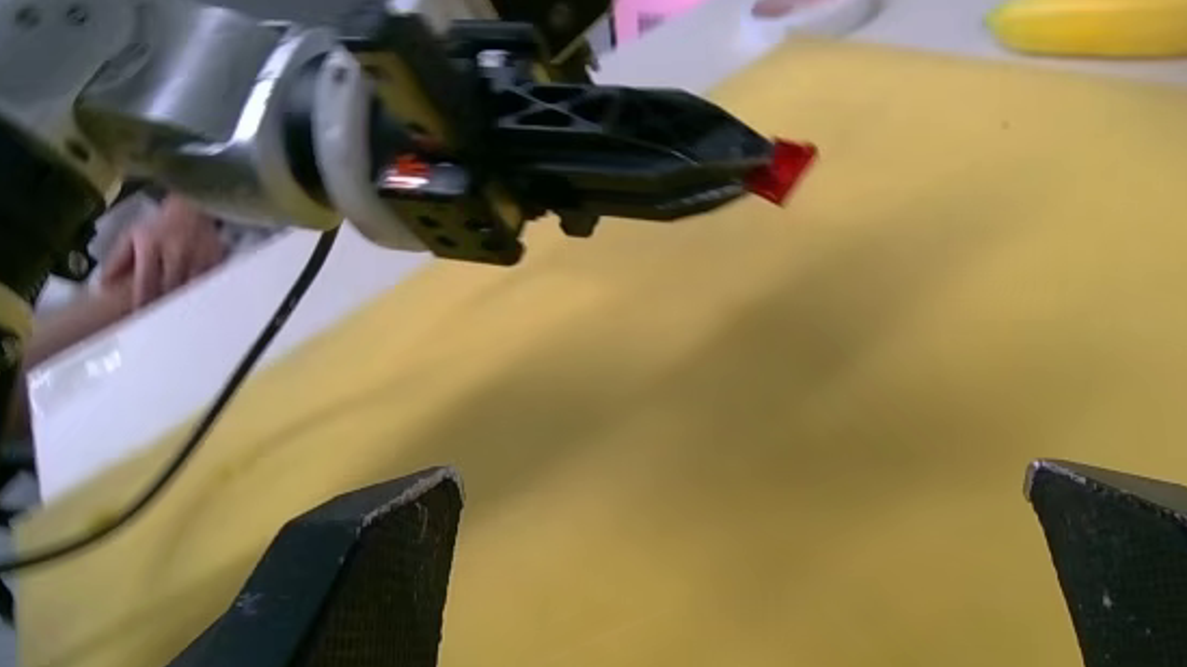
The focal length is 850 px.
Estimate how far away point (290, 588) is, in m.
0.07
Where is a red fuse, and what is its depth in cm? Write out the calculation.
Pixel: (773, 180)
Endpoints: (762, 195), (800, 143)
Apparent size = sqrt((800 - 762)^2 + (195 - 143)^2) = 64 px
Physical size ≈ 1.7 cm
Distance = focal length * physical size / apparent size = 850 * 1.7 / 64 = 22.6 cm
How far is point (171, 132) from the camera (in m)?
0.25
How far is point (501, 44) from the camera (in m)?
0.24
